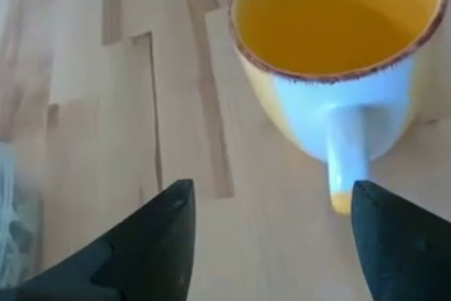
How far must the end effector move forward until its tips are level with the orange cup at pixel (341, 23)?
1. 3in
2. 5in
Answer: 2. 5in
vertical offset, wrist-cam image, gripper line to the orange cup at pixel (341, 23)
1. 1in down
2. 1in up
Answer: 2. 1in up
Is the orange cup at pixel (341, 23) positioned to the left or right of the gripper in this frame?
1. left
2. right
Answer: 2. right
